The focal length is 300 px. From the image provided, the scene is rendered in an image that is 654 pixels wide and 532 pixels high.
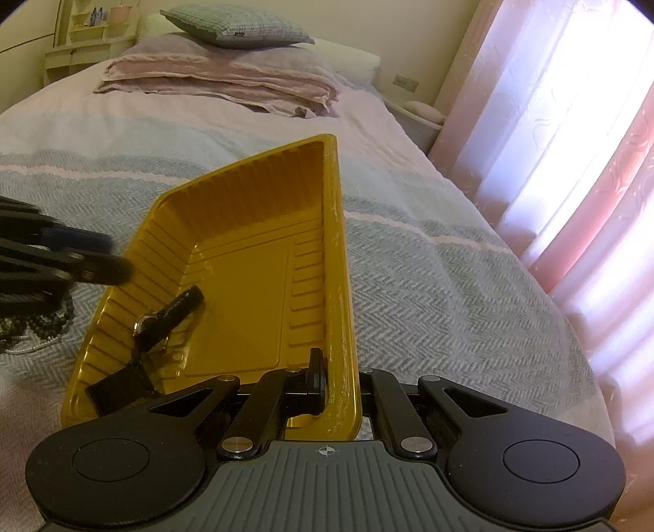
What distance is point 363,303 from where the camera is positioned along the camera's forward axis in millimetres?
323

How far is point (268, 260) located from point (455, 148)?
1.66 meters

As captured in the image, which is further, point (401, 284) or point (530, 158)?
point (530, 158)

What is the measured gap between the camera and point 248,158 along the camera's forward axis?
0.917ft

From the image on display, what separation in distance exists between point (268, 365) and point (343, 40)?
6.721 feet

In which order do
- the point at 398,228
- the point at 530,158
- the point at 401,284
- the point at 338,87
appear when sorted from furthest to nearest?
1. the point at 530,158
2. the point at 338,87
3. the point at 398,228
4. the point at 401,284

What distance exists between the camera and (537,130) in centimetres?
99.8

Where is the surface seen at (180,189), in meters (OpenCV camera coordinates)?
(-0.158, -0.102, 0.292)

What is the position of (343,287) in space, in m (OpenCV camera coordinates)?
(0.007, 0.001, 0.139)

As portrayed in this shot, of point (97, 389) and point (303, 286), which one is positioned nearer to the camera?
point (97, 389)

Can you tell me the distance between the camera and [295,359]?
18.7 cm

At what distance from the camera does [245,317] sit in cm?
23.6

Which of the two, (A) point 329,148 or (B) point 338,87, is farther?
(B) point 338,87

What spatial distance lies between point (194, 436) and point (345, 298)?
0.09 m

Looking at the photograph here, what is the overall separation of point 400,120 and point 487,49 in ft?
2.41

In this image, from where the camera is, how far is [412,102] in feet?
5.14

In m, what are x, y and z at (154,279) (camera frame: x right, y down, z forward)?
(-0.161, -0.005, 0.255)

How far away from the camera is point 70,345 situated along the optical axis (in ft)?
0.63

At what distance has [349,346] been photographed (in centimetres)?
11.8

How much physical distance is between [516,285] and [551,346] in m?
0.13

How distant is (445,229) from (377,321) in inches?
12.17

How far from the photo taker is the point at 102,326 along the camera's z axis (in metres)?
0.18

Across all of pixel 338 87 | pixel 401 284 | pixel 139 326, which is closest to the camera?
pixel 139 326
